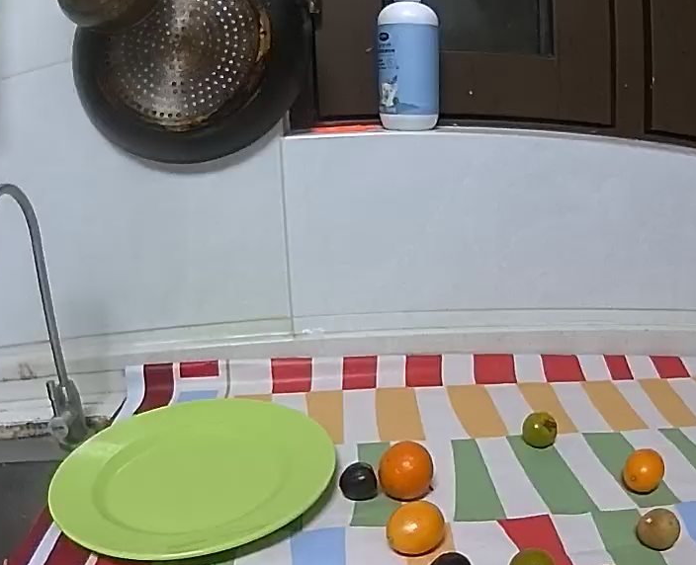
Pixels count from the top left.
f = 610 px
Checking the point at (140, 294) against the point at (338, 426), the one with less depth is the point at (338, 426).
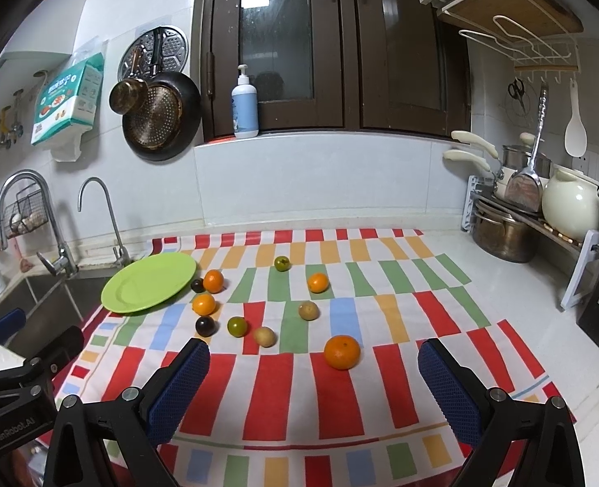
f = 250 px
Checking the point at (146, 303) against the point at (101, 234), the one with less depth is the point at (146, 303).
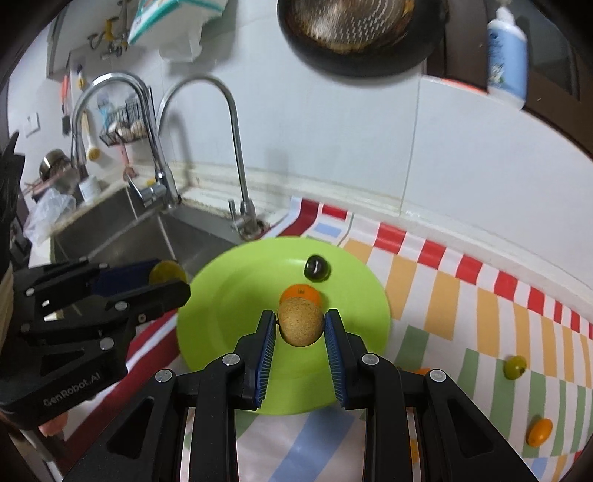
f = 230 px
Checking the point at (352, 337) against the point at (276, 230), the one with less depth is the point at (352, 337).
